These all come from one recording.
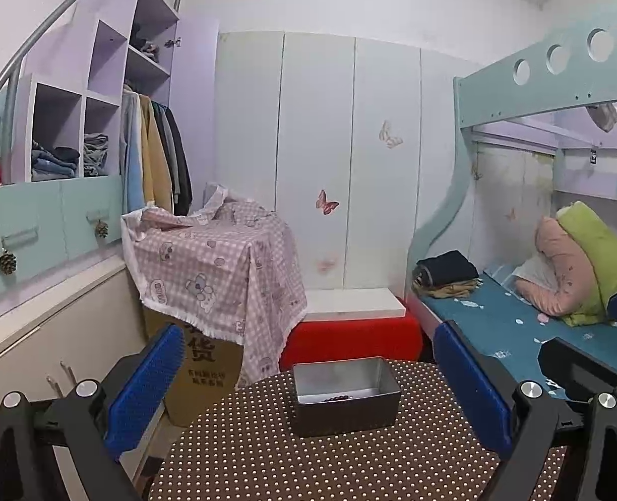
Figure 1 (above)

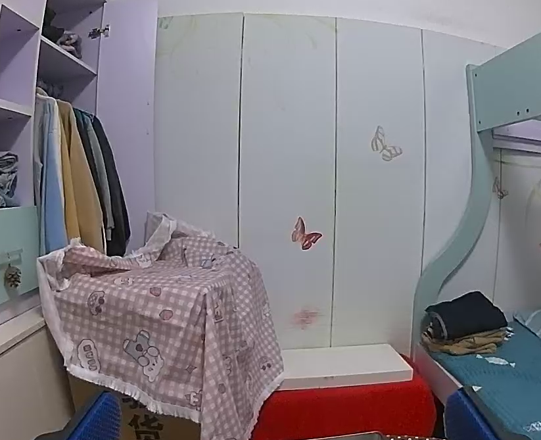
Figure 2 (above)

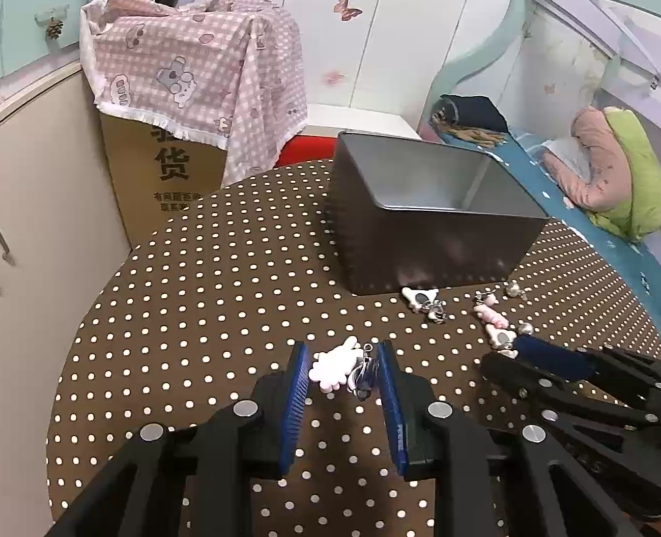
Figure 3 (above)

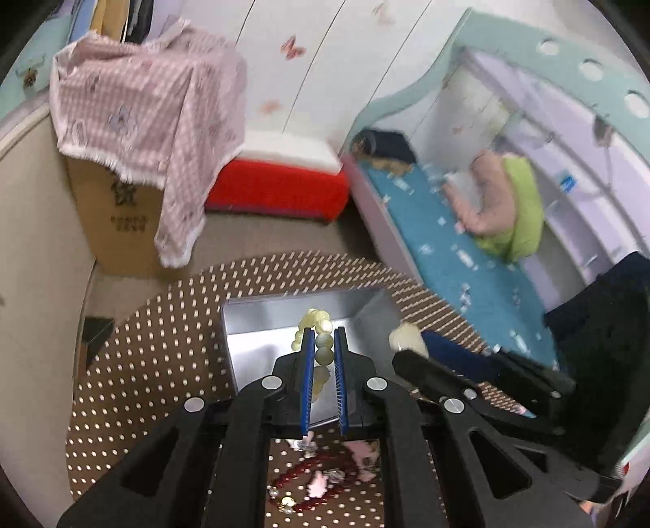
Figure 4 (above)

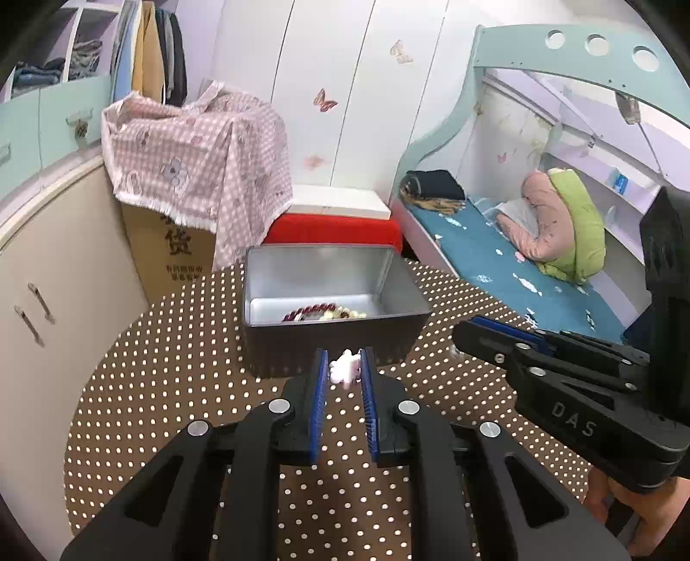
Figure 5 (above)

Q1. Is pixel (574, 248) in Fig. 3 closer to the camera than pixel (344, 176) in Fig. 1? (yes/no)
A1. Yes.

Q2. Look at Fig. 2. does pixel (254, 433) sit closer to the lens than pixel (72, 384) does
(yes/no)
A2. No.

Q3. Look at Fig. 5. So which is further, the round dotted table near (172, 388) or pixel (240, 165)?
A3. Pixel (240, 165).

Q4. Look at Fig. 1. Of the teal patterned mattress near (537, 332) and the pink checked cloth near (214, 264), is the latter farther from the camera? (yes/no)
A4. No.

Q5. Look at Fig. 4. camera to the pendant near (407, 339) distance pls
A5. 5.6 inches.

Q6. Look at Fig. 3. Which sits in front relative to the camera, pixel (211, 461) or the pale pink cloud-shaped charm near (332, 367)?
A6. Pixel (211, 461).

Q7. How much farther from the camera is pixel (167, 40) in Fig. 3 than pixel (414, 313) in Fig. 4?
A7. 7.0 inches.

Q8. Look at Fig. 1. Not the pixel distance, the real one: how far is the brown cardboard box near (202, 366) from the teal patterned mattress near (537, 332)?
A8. 56.2 inches.

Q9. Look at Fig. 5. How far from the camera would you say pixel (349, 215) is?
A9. 51.1 inches.

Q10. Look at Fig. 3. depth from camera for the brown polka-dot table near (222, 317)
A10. 6.8 inches.

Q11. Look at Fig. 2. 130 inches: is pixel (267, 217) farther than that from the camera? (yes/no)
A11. No.

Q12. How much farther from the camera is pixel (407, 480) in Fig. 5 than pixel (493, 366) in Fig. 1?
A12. 3.1 inches.

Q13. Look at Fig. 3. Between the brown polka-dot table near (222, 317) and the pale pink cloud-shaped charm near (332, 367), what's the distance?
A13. 3.1 inches.

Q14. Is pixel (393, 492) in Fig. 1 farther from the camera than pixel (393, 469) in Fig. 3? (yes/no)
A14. Yes.

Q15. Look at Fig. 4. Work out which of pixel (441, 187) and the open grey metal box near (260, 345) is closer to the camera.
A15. The open grey metal box near (260, 345).

